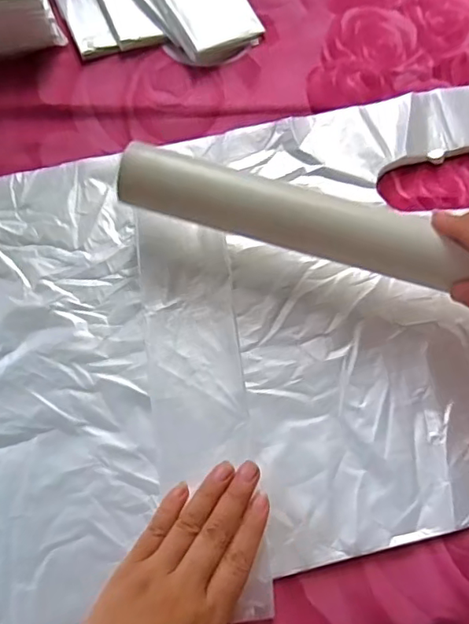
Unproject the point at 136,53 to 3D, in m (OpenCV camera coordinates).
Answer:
(-0.076, -0.198, 0.437)

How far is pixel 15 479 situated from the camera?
0.330 m

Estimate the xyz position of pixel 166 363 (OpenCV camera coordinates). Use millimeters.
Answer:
(-45, 34, 356)

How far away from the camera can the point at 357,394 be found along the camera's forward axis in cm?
35.5

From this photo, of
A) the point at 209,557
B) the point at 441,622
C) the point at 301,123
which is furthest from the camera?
the point at 301,123

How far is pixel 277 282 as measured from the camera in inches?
14.87

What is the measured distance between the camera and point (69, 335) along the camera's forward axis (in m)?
0.359

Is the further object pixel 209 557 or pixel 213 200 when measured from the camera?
pixel 213 200

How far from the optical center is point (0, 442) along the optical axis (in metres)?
0.335

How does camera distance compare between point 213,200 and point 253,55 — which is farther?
point 253,55

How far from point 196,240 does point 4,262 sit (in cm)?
13.1

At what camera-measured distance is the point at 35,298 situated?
0.366m

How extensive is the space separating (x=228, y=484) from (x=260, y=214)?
0.544 feet

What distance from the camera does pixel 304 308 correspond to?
1.225 ft

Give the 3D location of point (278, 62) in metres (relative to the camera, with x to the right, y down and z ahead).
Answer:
(0.034, -0.192, 0.438)

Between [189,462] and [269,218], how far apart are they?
161 mm

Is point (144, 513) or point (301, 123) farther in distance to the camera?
point (301, 123)

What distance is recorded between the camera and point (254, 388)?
13.98 inches

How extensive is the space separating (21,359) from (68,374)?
0.032 meters

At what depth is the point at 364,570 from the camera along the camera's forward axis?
1.067 feet

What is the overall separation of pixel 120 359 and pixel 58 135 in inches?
7.07

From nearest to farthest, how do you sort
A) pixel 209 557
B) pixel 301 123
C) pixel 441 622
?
pixel 209 557, pixel 441 622, pixel 301 123

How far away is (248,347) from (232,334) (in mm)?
14
